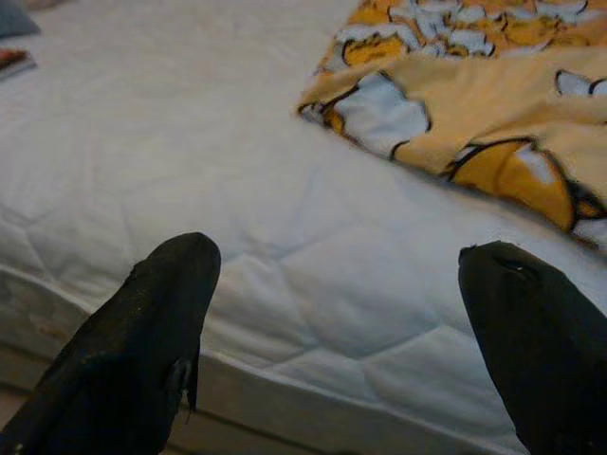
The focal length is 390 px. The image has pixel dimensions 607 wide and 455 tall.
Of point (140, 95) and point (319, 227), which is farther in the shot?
point (140, 95)

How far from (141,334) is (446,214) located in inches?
13.30

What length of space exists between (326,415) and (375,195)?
232 millimetres

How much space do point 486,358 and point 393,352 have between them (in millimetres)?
261

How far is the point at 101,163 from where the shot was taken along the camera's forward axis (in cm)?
45.4

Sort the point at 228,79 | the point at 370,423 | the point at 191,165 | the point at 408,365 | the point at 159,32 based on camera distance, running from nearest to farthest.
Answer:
the point at 408,365 → the point at 370,423 → the point at 191,165 → the point at 228,79 → the point at 159,32

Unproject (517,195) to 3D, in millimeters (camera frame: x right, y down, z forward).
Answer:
(189, -30, 342)

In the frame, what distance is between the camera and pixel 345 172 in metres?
0.409

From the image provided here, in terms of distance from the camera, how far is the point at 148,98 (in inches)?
22.32

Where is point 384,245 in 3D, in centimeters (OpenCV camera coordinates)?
(7.2, 1.5, 34.9)

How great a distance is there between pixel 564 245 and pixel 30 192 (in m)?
0.546

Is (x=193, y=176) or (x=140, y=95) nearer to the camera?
(x=193, y=176)

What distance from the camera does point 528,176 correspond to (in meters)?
0.330

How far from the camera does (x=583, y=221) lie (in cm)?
31.3

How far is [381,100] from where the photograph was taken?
17.27 inches

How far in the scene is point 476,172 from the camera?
359mm

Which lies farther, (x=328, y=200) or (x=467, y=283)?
(x=328, y=200)

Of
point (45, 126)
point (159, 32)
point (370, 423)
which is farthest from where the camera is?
point (159, 32)

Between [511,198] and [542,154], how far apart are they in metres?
0.045

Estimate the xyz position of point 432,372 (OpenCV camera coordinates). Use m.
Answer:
(0.107, 0.119, 0.324)

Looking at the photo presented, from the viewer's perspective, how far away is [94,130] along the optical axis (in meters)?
0.505

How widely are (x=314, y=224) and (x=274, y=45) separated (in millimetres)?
486

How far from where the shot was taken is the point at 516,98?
1.425 feet
